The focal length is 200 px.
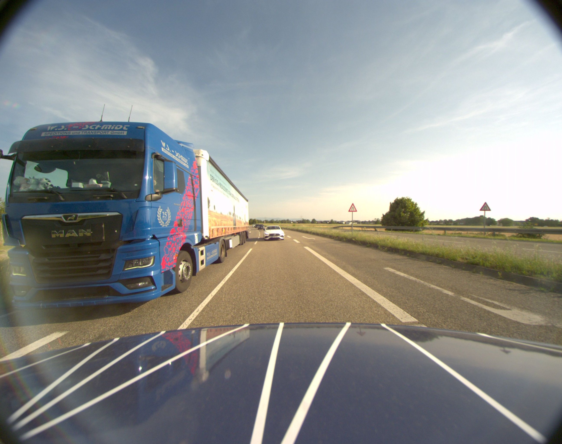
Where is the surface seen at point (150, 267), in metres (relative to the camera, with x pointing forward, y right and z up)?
(3.53, -2.35, -0.77)

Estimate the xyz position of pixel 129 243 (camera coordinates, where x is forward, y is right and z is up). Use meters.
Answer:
(3.27, -2.53, -0.31)

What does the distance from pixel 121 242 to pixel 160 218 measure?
77cm

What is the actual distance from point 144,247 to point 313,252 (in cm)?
885

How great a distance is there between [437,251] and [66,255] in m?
10.3

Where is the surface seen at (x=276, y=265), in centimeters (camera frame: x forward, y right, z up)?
(810, -24, -168)

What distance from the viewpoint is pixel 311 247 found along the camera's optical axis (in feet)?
44.2

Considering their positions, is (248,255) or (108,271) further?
(248,255)

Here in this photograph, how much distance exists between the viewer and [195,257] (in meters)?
5.40

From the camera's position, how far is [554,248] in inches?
376

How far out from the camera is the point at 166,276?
3.93 meters

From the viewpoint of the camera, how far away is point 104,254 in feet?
10.8

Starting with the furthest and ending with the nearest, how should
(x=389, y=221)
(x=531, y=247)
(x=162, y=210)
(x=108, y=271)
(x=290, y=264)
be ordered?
(x=389, y=221) → (x=531, y=247) → (x=290, y=264) → (x=162, y=210) → (x=108, y=271)

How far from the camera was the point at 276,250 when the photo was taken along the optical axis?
1251 cm

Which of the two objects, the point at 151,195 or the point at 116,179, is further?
the point at 116,179

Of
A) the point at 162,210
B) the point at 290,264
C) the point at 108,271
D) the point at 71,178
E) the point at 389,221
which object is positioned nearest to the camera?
the point at 108,271

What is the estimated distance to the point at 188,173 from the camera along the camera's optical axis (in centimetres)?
548

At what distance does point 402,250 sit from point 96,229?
34.0 feet

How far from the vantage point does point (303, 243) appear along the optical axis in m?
15.6

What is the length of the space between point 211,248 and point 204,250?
0.24 meters

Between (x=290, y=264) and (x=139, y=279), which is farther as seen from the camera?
(x=290, y=264)

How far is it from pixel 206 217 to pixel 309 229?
82.8 ft

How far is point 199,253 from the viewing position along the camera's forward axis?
231 inches
